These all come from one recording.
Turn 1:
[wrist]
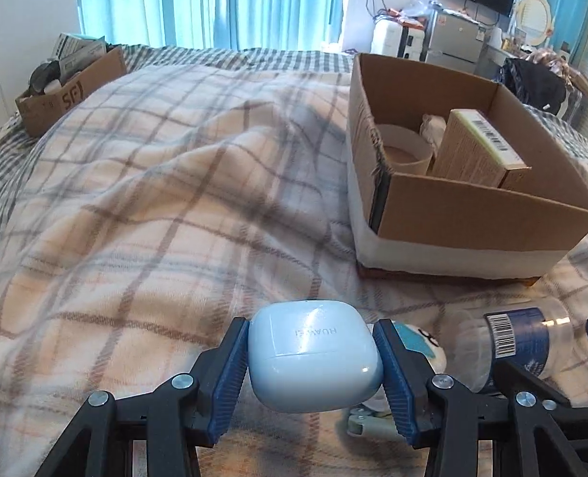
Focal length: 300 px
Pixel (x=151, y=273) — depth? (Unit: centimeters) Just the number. 14.8
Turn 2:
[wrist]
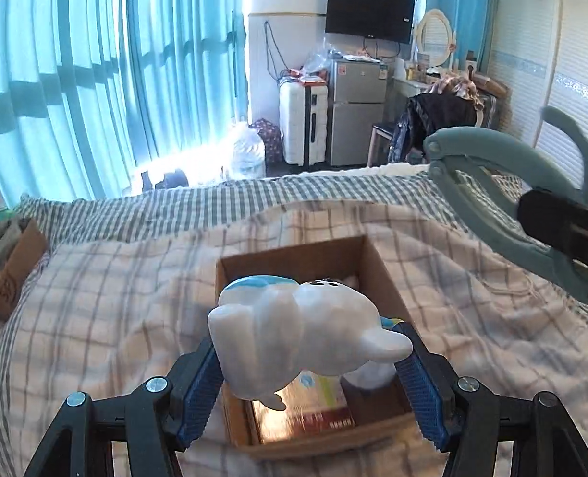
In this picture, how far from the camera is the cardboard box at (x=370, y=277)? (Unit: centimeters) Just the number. 35.6
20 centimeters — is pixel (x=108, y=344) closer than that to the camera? No.
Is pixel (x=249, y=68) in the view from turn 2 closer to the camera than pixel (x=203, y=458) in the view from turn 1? No.
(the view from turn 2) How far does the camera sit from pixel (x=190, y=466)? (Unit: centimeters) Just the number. 22.3
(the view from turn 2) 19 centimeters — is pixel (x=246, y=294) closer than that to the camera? Yes.
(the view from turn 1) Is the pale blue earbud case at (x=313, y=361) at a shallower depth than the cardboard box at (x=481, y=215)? Yes.
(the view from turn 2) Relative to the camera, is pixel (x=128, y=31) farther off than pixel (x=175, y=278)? Yes.
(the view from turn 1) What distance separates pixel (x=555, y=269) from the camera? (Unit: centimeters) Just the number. 21.6
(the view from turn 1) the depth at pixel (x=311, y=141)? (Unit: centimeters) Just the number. 30.5
